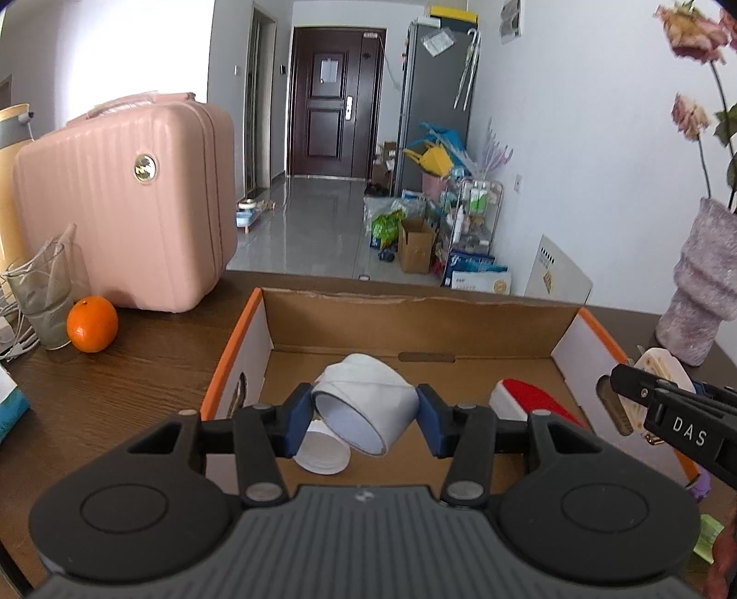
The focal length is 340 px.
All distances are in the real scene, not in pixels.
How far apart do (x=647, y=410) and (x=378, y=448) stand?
6.02 inches

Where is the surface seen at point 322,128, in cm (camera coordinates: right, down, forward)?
(-57.5, -234.8, 407.4)

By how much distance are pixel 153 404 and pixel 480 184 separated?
5.976ft

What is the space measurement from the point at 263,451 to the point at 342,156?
183.95 inches

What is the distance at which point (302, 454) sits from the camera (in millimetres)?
221

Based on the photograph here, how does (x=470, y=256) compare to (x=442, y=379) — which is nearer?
(x=442, y=379)

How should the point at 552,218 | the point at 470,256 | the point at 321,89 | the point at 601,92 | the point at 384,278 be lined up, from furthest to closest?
the point at 321,89 > the point at 384,278 > the point at 470,256 > the point at 552,218 > the point at 601,92

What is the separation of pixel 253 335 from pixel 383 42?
4609mm

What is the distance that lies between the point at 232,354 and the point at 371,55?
4612mm

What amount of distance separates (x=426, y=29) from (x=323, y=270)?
6.909 ft

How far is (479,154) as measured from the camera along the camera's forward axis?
219.3cm

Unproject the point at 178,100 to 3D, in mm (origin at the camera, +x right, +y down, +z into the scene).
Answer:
(-193, -213, 270)

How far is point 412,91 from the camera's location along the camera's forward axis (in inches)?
93.20

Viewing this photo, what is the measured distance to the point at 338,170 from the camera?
4.38 metres

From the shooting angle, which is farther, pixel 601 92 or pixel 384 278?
pixel 384 278

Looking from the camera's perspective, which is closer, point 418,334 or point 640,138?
point 418,334

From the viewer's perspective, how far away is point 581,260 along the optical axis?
102.0 cm

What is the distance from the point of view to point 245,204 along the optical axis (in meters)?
2.77

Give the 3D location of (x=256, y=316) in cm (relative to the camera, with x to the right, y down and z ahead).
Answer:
(-9.2, 0.8, 28.1)

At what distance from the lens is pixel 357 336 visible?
0.33 metres

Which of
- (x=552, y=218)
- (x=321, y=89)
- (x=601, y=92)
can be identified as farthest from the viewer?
(x=321, y=89)

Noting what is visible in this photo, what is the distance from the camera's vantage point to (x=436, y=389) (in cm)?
30.6

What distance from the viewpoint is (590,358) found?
0.943 ft
